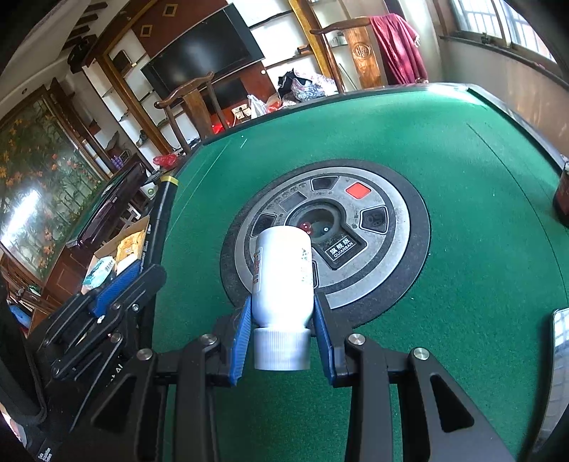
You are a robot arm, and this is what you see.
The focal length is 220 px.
Q: depth of the ribbed white cap @ x=282, y=349
Give it in centimetres. Number only.
A: 9.0
Q: What depth does the camera see point x=346, y=184 at? Give it in centimetres. Number only.
A: 24.2
Q: Please compute the straight-line distance between the ribbed white cap @ x=282, y=349 and point x=184, y=388. Give it in centimetres. Number only.
A: 5.1
